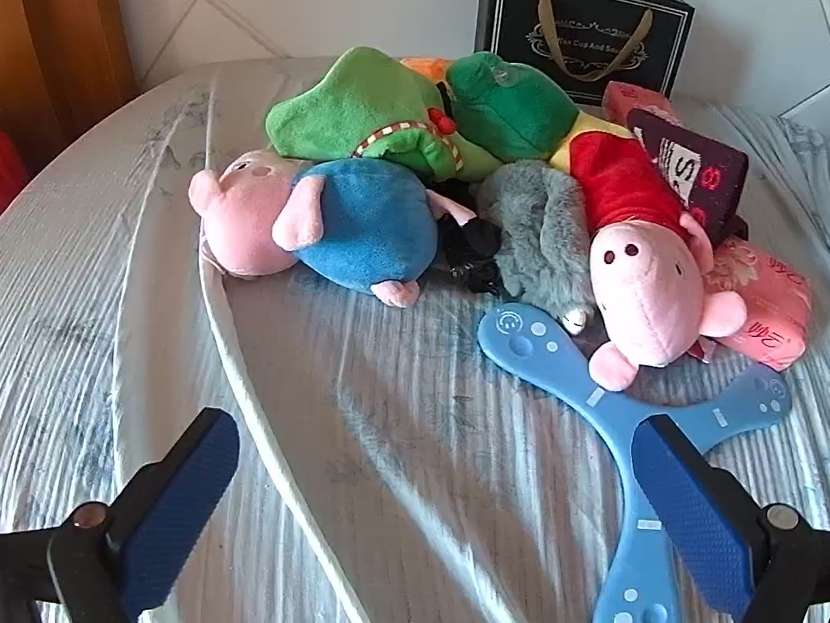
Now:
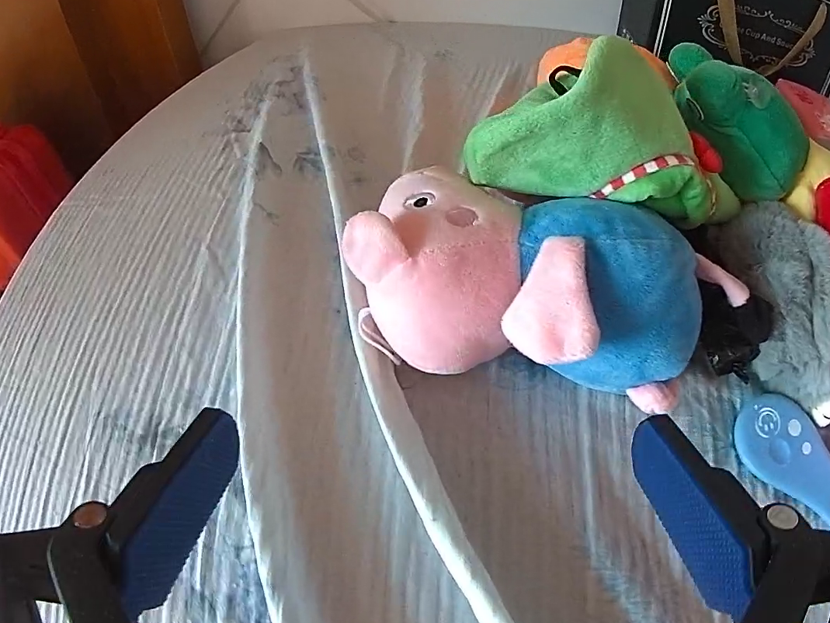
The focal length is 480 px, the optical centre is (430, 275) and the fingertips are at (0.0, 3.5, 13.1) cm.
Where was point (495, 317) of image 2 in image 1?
[269, 228]
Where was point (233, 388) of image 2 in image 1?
[121, 293]
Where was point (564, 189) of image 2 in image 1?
[334, 153]
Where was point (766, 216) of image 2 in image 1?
[511, 167]
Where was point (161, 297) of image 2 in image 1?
[87, 247]
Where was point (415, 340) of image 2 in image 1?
[224, 249]
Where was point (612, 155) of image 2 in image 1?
[354, 124]
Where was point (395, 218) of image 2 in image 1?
[225, 176]
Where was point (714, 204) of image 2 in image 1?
[458, 159]
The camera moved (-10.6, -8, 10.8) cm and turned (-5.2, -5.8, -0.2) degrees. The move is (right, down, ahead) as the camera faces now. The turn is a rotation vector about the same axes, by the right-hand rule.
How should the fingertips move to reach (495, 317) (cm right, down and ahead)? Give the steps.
Match in image 1: (269, 228)
Lens distortion: small
Corrected for the turn = (269, 228) rotated by (5.2, 5.8, 0.2) degrees = (320, 185)
Parallax in x = 320 − 495 = -175 px
Pixels from centre = 320 − 430 = -110 px
Depth = (focal length × move right − pixels from centre × move ahead) / parallax = (480 × (-10.6) − (-110) × 10.8) / (-175) = (-5088 − (-1188)) / (-175) = -3900 / (-175) = 22.3 cm
Right of the camera = (x − centre x) × depth / focal length = (495 − 430) × 22.3 / 480 = 3.0 cm
Down from the camera = (y − centre y) × depth / focal length = (317 − 275) × 22.3 / 480 = 2.0 cm
Offset = (right, down, depth) − fingertips = (3.0, 2.0, 22.3) − (0.0, 3.5, 13.1) = (3.0, -1.5, 9.2) cm
Between the fingers? no
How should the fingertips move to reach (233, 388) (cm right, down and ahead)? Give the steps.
Match in image 1: (121, 293)
Lens distortion: large, but it has little effect on this depth
Corrected for the turn = (121, 293) rotated by (5.2, 5.8, 0.2) degrees = (186, 249)
Parallax in y = 249 − 388 = -139 px
Pixels from centre = 249 − 275 = -26 px
Depth = (focal length × move down − pixels from centre × move ahead) / parallax = (480 × (-8) − (-26) × 10.8) / (-139) = (-3840 − (-280.8)) / (-139) = -3559.2 / (-139) = 25.6 cm
Right of the camera ≈ -11.4 cm
Down from the camera ≈ 6.5 cm
Offset = (right, down, depth) − fingertips = (-11.4, 6.5, 25.6) − (0.0, 3.5, 13.1) = (-11.4, 3.0, 12.5) cm
Between the fingers? no
